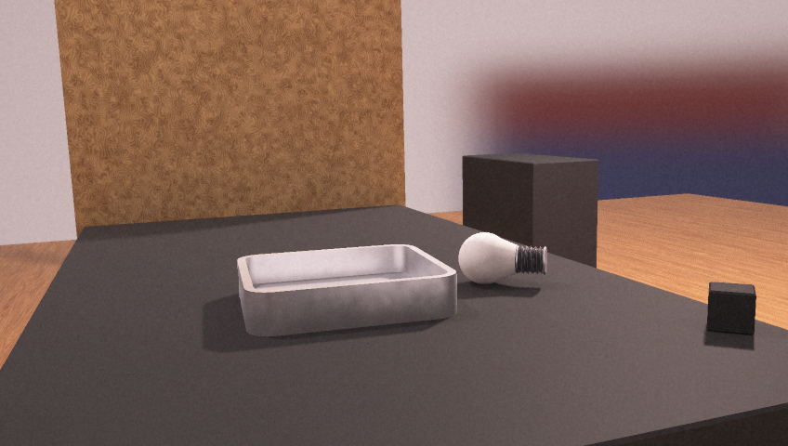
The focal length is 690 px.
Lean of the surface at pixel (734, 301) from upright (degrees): 0
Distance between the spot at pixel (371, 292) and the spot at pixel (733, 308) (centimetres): 25.2
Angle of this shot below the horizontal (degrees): 9
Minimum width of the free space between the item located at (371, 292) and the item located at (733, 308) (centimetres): 18.0
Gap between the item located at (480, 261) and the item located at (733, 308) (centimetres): 14.1
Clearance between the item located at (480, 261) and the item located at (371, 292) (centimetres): 3.2
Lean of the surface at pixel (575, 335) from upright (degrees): 90
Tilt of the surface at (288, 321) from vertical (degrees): 0
